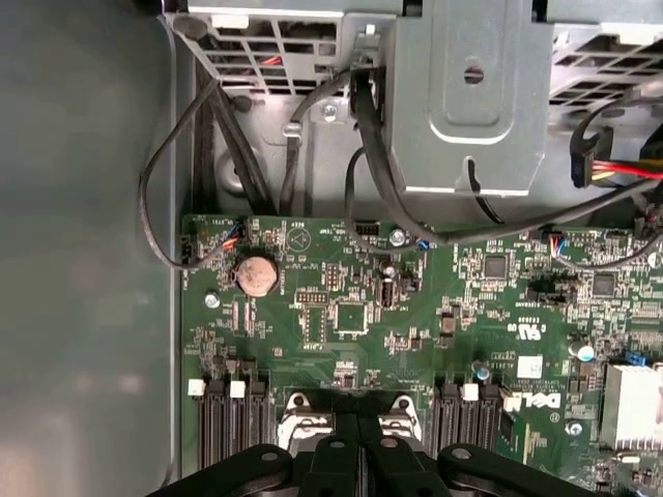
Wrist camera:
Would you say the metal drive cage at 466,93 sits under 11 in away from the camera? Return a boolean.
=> true
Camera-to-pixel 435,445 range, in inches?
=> 8.6
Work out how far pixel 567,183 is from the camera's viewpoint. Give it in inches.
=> 8.8
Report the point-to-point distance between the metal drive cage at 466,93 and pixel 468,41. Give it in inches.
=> 0.6
